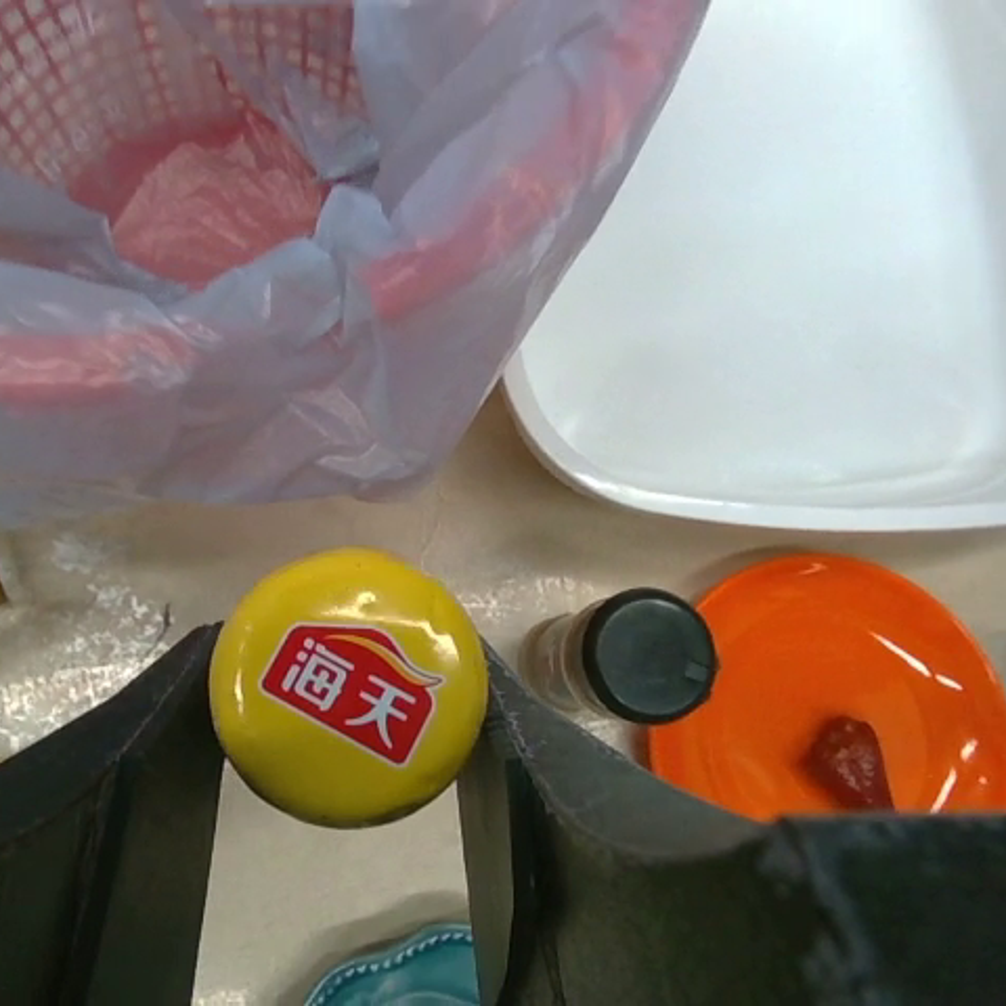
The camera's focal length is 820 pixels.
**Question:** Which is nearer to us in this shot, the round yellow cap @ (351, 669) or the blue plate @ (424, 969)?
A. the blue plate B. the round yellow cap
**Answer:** B.

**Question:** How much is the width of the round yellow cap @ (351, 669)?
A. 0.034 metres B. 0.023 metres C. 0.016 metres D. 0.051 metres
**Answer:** A.

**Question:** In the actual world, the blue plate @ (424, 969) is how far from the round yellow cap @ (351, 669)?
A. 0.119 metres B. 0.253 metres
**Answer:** B.

